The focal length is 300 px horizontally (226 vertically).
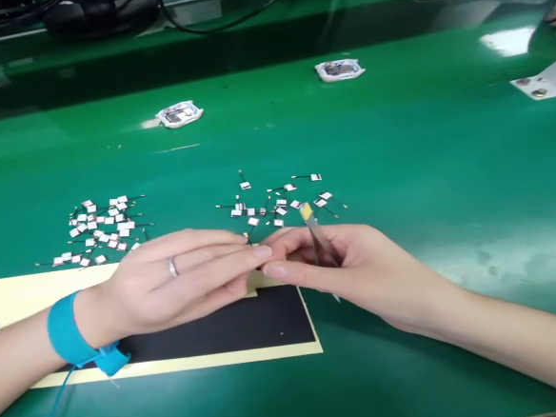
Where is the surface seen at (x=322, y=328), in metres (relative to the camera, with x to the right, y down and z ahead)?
(0.029, 0.119, 0.249)

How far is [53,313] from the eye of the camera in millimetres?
170

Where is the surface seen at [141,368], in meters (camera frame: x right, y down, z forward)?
(-0.103, 0.161, 0.214)

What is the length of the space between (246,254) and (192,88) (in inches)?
12.68

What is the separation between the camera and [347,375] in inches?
9.29

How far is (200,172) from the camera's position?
0.297m

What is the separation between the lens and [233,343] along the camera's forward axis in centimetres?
23.2

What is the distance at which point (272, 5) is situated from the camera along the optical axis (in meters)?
0.419

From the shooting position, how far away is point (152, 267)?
0.493 feet

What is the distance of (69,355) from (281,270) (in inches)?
6.00

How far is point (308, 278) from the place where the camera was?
185mm

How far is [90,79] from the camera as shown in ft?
1.702

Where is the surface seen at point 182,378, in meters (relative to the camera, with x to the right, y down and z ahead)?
(-0.070, 0.164, 0.215)

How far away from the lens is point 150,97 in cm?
33.7

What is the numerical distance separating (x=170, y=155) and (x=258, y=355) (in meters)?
0.252
